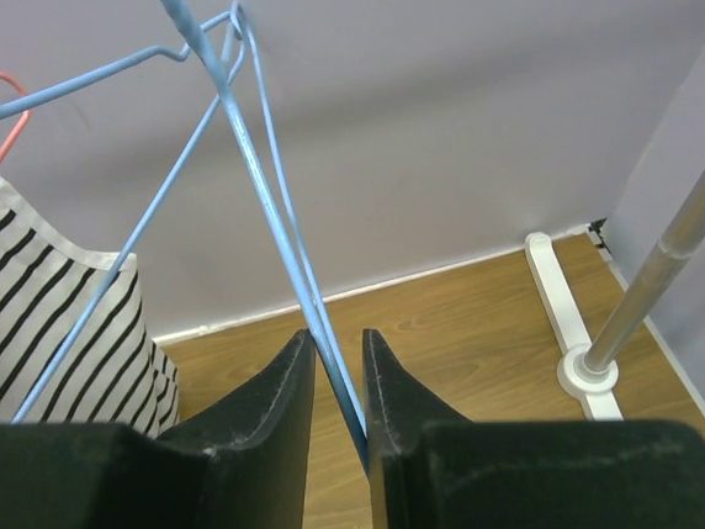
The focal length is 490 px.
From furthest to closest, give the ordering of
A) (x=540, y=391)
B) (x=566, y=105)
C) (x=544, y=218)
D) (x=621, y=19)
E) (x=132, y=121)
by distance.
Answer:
(x=544, y=218) → (x=540, y=391) → (x=566, y=105) → (x=621, y=19) → (x=132, y=121)

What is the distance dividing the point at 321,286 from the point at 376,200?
15.6 cm

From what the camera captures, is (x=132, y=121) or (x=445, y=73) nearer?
(x=132, y=121)

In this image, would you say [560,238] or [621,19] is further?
[560,238]

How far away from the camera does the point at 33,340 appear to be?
0.341 m

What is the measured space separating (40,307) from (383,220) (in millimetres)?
338

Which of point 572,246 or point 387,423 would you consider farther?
point 572,246

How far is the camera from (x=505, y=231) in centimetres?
61.8

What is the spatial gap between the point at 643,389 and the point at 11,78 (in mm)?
642

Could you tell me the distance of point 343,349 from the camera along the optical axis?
0.589 meters

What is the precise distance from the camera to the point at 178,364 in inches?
23.68

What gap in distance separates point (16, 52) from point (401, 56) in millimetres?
269

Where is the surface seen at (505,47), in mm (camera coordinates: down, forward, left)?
(-181, 404, -128)

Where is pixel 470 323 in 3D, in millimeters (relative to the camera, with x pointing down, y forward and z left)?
(73, 592, -145)

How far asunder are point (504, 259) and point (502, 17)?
32.8cm

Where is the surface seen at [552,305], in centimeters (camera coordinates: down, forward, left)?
(4.9, 57.5, -24.0)

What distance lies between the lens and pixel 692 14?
0.420 metres

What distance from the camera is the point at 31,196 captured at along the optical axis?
1.339ft

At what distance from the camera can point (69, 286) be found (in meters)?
0.353

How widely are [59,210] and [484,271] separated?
481 mm

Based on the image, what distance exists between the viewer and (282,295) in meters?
0.615

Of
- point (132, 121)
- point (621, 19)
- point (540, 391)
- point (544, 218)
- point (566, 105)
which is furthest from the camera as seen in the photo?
point (544, 218)

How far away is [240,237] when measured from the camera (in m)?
0.512
